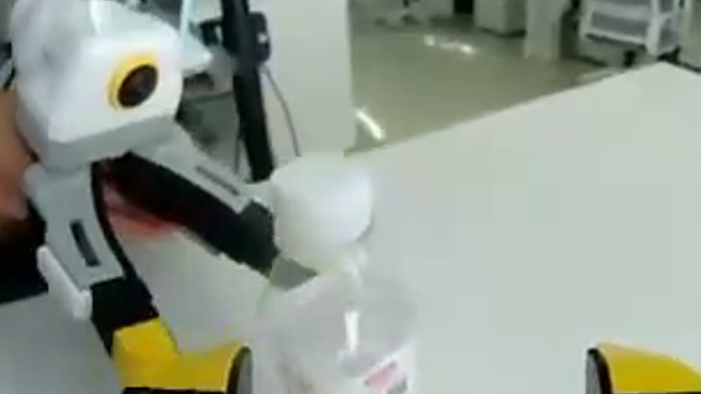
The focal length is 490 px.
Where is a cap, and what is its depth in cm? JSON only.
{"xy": [321, 192], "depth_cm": 14.0}
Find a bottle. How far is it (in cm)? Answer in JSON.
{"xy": [337, 321], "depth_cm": 15.0}
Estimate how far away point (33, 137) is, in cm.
16.6
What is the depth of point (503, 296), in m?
0.33
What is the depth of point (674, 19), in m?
2.76
